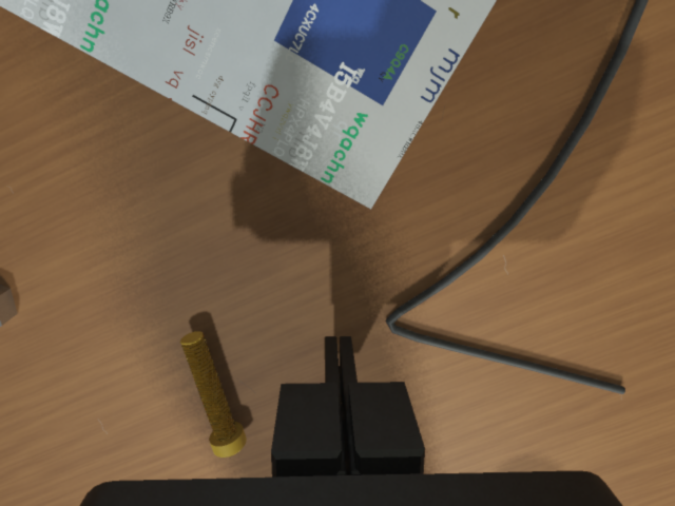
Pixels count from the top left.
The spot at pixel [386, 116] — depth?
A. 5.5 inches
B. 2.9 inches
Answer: A.
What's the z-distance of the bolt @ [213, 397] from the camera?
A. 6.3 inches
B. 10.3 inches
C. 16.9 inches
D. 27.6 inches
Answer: A.
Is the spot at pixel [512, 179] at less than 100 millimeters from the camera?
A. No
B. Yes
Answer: A.
